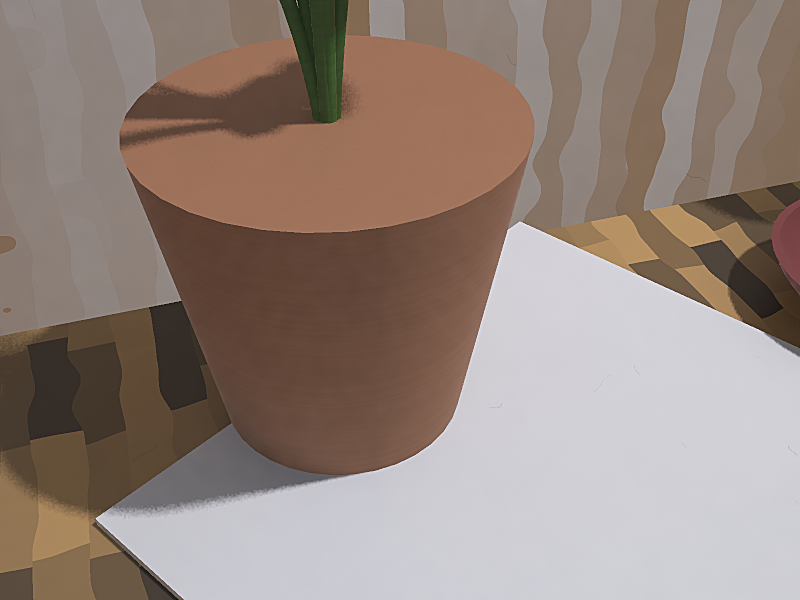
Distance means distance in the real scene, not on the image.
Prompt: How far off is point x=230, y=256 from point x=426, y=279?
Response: about 4.9 cm

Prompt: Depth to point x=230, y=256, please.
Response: about 23.2 cm

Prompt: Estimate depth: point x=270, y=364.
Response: about 26.1 cm

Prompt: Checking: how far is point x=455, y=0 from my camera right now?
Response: about 49.7 cm

